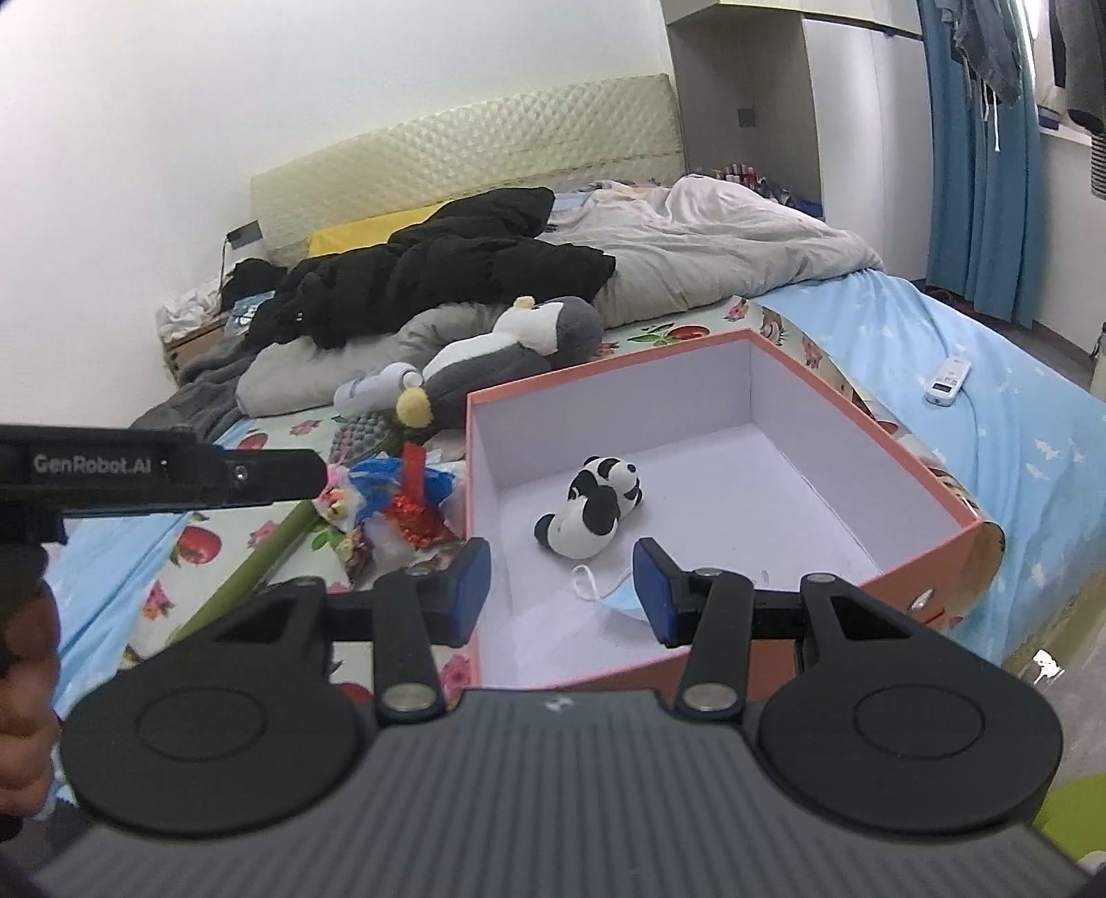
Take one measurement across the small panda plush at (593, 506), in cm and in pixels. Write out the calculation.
Real size ~ 10.2 cm
Edges: (556, 553), (629, 464)
Size in pixels = sqrt((629 - 556)**2 + (553 - 464)**2) = 115 px
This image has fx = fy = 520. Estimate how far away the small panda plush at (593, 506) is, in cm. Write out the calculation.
Depth = focal length * real size / size in pixels = 520 * 10.2 / 115 = 46.1 cm
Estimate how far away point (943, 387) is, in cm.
52.5
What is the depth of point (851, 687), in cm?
5.2
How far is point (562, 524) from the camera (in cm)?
43.4
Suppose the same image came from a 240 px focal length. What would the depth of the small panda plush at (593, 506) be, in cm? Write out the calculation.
Depth = focal length * real size / size in pixels = 240 * 10.2 / 115 = 21.3 cm
